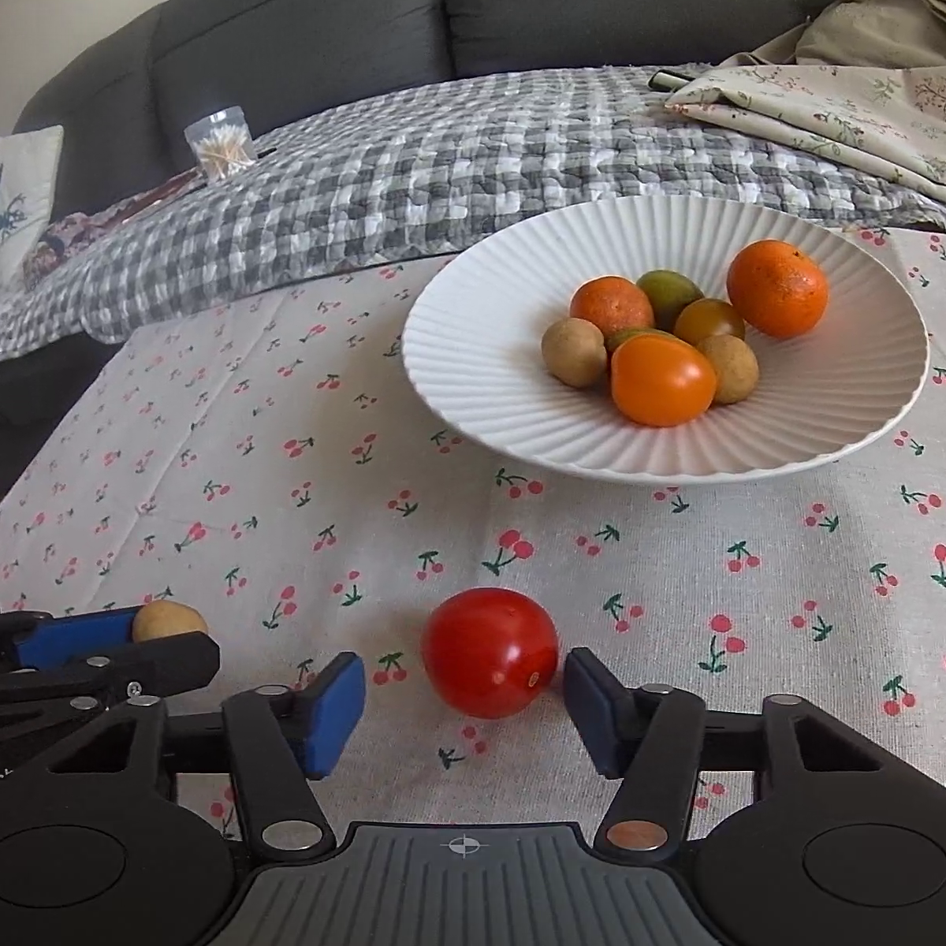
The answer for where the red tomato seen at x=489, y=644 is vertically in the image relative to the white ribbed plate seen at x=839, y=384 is down.
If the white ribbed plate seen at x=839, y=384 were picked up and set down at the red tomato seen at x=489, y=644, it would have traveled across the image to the left.
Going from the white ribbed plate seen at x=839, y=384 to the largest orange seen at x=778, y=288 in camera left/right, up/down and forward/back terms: 0.015 metres left, 0.040 metres up and 0.013 metres forward.
